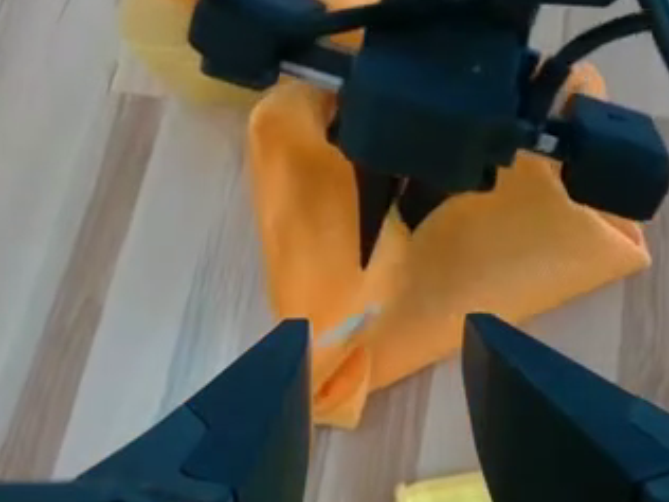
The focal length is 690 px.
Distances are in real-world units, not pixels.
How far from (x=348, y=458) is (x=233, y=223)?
0.444 ft

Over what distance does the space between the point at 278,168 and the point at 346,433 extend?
0.134m

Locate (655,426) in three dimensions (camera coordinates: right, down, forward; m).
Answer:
(0.032, 0.017, 0.069)

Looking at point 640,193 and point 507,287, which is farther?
point 507,287

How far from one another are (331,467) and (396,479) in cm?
3.1

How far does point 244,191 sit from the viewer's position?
377 millimetres

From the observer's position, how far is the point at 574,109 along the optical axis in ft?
0.877

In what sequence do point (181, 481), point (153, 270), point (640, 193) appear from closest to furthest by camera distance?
point (181, 481) → point (640, 193) → point (153, 270)

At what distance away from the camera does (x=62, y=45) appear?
1.362 ft

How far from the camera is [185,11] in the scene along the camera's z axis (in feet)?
1.202

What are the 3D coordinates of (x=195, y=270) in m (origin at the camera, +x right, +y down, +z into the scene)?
(-0.074, 0.010, 0.365)

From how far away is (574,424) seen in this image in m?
0.070

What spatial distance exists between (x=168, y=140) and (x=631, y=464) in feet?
1.179

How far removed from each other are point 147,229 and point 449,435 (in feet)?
0.627

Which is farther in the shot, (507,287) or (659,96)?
(659,96)

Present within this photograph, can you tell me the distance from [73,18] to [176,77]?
94 mm

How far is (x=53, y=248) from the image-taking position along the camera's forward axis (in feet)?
1.228

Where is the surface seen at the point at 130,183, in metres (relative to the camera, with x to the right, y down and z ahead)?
(-0.115, -0.038, 0.383)

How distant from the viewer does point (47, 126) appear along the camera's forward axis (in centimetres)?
39.8

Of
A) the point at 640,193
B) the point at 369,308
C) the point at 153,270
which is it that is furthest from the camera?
the point at 153,270

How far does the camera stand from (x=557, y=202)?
33.7 centimetres

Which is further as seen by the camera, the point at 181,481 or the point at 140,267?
the point at 140,267

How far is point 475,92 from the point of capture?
8.20 inches
